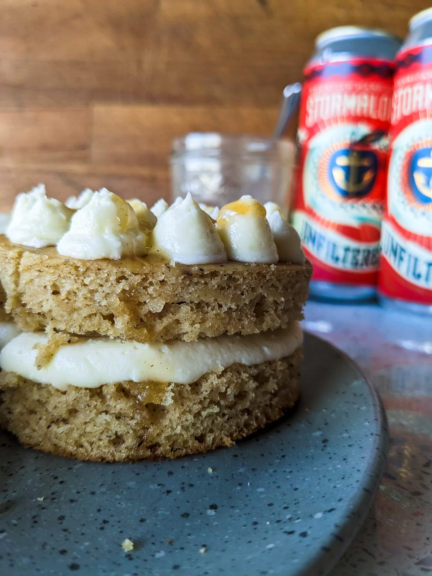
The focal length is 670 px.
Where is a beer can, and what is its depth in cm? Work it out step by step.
Location: (345, 159)
Edges: (336, 297), (352, 28)
Size in pixels = √((352 - 336)² + (297 - 28)²) = 269 px
True size ≈ 15.1 cm
Distance = focal length × true size / size in pixels = 670 × 15.1 / 269 = 37.6 cm
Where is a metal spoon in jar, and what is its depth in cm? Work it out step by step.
Location: (287, 108)
Edges: (275, 139), (296, 81)
Size in pixels = √((296 - 275)² + (139 - 81)²) = 62 px
True size ≈ 3.6 cm
Distance = focal length × true size / size in pixels = 670 × 3.6 / 62 = 38.9 cm
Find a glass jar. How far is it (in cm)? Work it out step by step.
Location: (232, 168)
Edges: (171, 166), (292, 170)
Size in pixels = √((292 - 171)² + (170 - 166)²) = 121 px
True size ≈ 7.0 cm
Distance = focal length × true size / size in pixels = 670 × 7.0 / 121 = 38.8 cm
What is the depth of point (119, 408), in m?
0.223
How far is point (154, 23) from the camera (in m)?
0.396
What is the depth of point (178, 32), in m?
0.398
